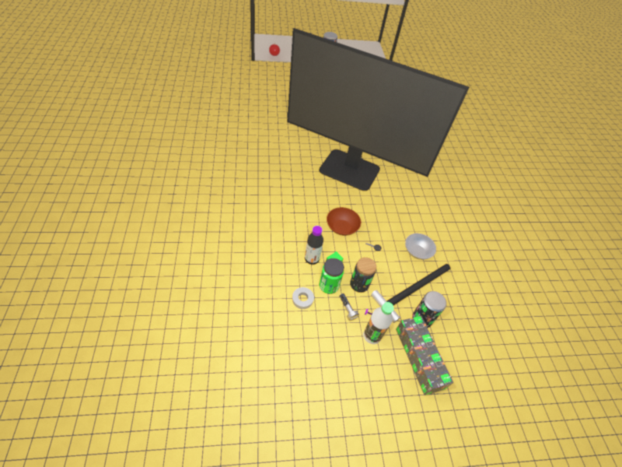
**Between the hammer @ (410, 289) and the spot at (433, 108), how far is it (centimeters)? Roughly is fine. Write numbers in words.**
Fifty-eight centimetres

**Next: depth of the bowl @ (420, 246) minus depth of the spot at (237, 327). Use centimeters. Roughly is fine. Write numbers in words.**
Twenty-five centimetres

**How far does the camera sit from the bolt @ (348, 308) (centimeters)? Roughly is fine. Write numbers in words.**
One hundred seventeen centimetres

**How far would I have to move to get from the bowl @ (420, 246) to the bolt @ (348, 308) in a straight line (centimeters)? Roughly is fine. Write numbers in words.**
Thirty-nine centimetres

**Give me the depth of the hammer @ (410, 289). Use centimeters. Roughly is fine. Write numbers in words.**
One hundred twenty-three centimetres

**Can you estimate how far the spot at (379, 52) is from the spot at (386, 103) (centimeters)? Roughly is fine. Write numbers in words.**
One hundred nine centimetres

